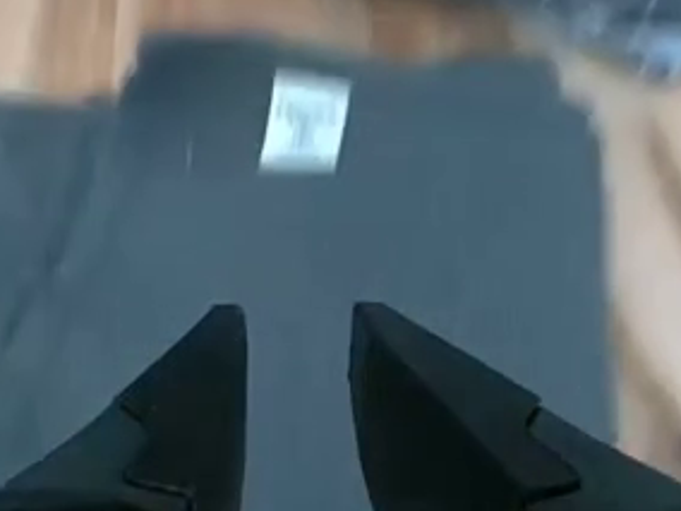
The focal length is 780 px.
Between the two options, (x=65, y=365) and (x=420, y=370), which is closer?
(x=420, y=370)

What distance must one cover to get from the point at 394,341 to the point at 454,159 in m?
0.201

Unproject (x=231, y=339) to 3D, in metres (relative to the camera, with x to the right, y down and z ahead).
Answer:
(-0.013, 0.010, 0.091)

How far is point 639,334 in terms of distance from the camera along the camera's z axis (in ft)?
0.845

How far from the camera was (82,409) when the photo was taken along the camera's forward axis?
0.795 ft

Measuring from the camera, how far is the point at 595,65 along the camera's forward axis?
0.327 m

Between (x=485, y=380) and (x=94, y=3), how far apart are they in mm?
370

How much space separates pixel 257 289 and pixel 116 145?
0.096 metres

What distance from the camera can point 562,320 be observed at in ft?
0.813

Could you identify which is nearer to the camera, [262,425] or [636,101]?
[262,425]

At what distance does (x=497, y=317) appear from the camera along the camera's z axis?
248 millimetres

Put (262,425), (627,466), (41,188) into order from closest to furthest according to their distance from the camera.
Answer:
1. (627,466)
2. (262,425)
3. (41,188)

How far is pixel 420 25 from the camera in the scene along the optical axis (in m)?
0.354

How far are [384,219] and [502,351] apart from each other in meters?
0.059

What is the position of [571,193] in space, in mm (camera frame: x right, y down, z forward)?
(76, -21, 277)

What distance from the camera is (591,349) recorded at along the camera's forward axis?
0.245 meters

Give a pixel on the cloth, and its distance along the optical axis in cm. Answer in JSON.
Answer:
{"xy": [298, 346], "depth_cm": 24.5}

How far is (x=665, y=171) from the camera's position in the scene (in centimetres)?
29.3
